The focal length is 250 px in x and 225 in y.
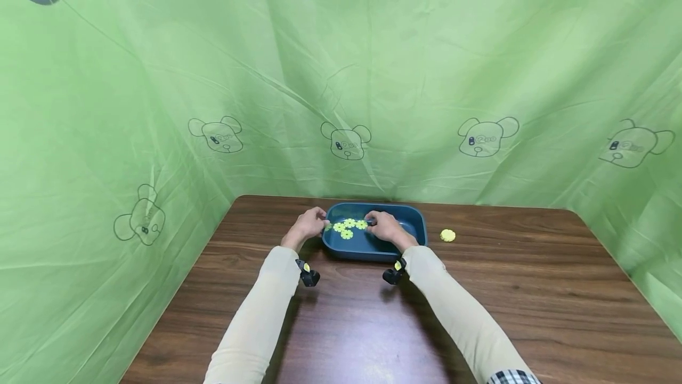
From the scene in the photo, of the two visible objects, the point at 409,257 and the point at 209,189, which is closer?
the point at 409,257

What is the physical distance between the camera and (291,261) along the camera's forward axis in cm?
43.4

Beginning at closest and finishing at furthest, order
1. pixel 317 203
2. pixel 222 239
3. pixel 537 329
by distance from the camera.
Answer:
pixel 537 329
pixel 222 239
pixel 317 203

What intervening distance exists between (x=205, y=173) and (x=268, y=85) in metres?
0.322

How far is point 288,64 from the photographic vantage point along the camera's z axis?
48.3 centimetres

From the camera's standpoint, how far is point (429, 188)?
0.707 m

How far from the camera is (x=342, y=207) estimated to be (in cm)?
73.6

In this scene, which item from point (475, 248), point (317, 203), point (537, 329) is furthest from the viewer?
point (317, 203)

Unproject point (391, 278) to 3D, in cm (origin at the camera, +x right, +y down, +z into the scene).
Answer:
(9.5, 18.9, 48.2)

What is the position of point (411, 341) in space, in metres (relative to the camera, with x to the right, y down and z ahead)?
(0.130, 0.316, 0.472)

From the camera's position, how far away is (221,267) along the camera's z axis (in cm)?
59.9

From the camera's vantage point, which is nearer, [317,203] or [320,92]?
[320,92]

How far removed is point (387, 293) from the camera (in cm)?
54.0

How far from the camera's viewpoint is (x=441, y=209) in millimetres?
721

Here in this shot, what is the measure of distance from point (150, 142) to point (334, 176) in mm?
409

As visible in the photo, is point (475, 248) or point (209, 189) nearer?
point (475, 248)

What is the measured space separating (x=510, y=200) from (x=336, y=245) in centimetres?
50.7

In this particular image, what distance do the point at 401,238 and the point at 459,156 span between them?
0.278m

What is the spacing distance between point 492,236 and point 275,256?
532 mm

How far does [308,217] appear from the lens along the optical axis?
1.795ft

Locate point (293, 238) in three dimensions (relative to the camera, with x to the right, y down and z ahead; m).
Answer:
(-0.096, 0.101, 0.477)

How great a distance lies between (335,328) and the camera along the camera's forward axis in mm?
488

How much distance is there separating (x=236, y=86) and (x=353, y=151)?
30.3cm
